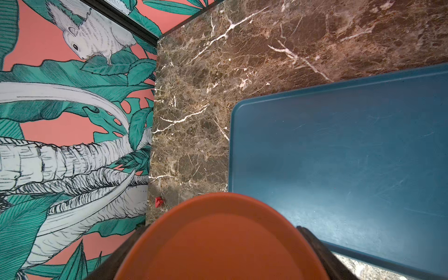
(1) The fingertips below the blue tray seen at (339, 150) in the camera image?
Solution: Yes.
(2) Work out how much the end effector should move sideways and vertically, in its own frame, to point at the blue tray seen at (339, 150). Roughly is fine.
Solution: Right by 0.20m, down by 0.04m.
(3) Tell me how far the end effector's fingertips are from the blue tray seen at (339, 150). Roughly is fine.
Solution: Approximately 0.27m.
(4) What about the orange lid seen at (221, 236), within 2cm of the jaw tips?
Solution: Yes.
